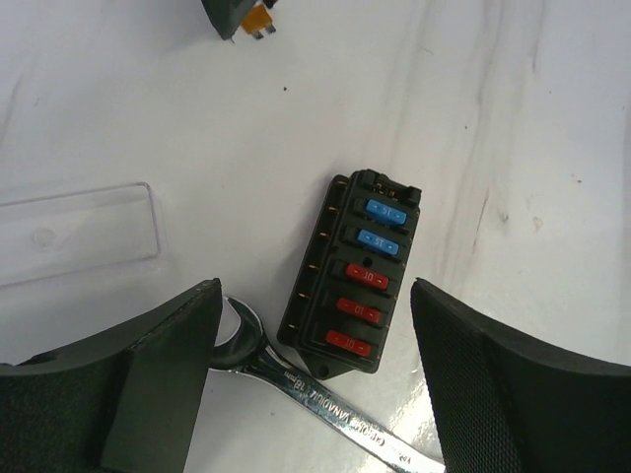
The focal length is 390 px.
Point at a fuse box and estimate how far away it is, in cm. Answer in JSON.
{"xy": [353, 275], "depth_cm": 17.1}
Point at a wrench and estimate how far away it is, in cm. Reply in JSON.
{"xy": [315, 395], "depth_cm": 18.6}
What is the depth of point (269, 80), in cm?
22.6
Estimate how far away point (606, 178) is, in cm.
25.8
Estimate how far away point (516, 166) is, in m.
0.246
